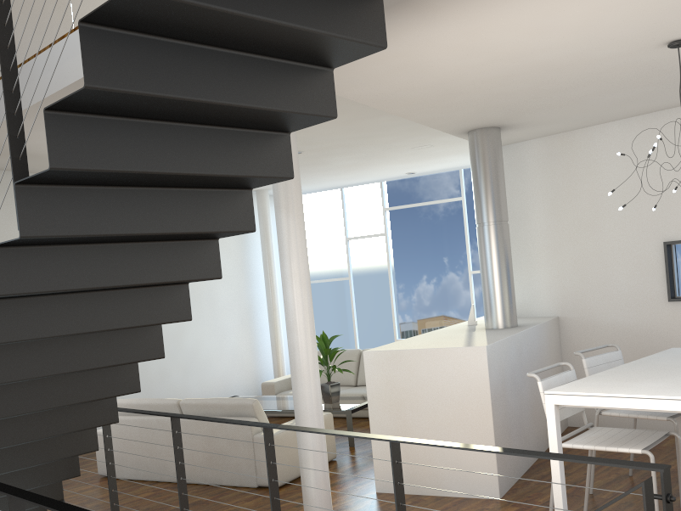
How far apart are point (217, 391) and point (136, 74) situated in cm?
643

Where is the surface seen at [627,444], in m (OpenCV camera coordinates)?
(1.24, 0.82, 3.24)

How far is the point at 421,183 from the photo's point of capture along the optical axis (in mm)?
8988

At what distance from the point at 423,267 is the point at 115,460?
4701 millimetres

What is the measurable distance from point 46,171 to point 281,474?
305cm

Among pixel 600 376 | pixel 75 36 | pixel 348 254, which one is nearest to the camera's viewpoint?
pixel 600 376

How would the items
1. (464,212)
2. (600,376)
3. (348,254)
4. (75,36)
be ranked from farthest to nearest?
(348,254) → (464,212) → (75,36) → (600,376)

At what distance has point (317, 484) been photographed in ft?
12.4

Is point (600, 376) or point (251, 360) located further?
point (251, 360)

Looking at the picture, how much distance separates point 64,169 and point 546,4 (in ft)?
5.88

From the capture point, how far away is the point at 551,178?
18.7 feet

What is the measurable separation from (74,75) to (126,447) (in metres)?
2.67

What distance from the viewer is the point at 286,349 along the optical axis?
9.41 m

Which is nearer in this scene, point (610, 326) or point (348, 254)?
point (610, 326)

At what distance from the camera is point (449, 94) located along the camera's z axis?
13.3 ft

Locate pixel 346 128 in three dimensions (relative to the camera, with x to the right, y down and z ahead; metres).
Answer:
(0.04, -0.95, 5.73)

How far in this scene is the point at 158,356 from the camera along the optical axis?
11.2 feet

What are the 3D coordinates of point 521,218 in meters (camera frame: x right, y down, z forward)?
(1.41, -0.28, 5.90)

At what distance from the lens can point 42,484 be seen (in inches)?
155

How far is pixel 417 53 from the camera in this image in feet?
10.7

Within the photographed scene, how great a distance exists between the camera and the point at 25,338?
108 inches

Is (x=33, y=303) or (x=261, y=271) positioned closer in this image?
(x=33, y=303)

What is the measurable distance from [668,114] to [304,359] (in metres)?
3.08
